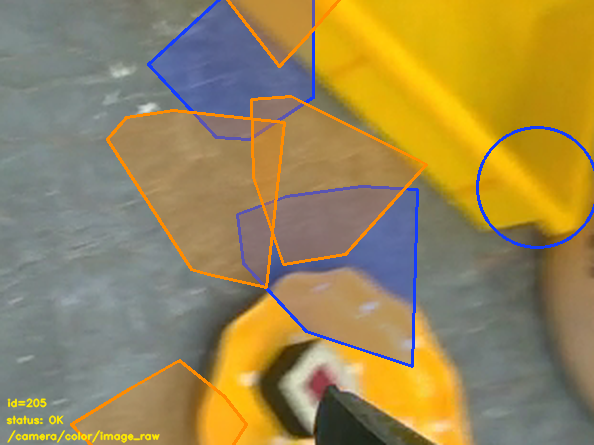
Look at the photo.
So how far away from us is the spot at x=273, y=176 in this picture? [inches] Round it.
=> 20 inches
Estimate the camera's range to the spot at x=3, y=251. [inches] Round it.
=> 14 inches
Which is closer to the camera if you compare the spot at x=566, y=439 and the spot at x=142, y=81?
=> the spot at x=142, y=81
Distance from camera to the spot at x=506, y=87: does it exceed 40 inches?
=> nope
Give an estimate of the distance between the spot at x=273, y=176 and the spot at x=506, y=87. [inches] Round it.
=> 10 inches
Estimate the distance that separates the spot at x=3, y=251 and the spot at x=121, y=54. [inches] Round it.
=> 5 inches
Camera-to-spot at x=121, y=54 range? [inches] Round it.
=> 17 inches
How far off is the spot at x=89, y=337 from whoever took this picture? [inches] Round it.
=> 15 inches
